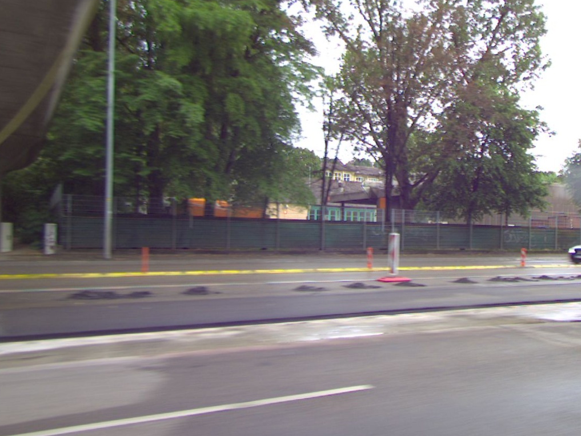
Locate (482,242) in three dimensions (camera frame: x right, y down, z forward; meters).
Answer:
(11.97, 1.45, 33.84)

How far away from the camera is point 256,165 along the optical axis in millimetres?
26592

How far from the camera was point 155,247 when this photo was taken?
1022 inches

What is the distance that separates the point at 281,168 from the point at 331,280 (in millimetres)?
13499

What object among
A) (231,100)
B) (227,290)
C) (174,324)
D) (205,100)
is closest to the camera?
(174,324)

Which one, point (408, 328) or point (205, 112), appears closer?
point (408, 328)

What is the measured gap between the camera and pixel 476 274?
608 inches

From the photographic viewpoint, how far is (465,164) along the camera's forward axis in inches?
1206

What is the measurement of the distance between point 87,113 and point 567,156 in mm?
31961

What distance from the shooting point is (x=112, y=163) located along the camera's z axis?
23866 millimetres

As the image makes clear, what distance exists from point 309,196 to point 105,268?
1161 cm

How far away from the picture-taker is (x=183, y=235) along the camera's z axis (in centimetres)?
2661

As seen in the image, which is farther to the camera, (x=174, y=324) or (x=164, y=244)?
(x=164, y=244)

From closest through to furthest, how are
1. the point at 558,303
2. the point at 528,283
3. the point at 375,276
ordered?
the point at 558,303 < the point at 528,283 < the point at 375,276

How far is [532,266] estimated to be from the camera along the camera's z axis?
19248mm

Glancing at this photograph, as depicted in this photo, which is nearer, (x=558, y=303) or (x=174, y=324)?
(x=174, y=324)

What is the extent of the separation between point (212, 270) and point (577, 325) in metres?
10.5

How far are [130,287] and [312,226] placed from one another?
680 inches

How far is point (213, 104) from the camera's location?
79.9ft

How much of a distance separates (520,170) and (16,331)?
104 feet

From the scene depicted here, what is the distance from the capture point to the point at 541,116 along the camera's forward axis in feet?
108

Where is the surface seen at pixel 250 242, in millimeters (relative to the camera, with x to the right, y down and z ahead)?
(-1870, 1155, 27830)

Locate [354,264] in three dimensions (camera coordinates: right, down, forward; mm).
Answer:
(2130, 1484, 18314)
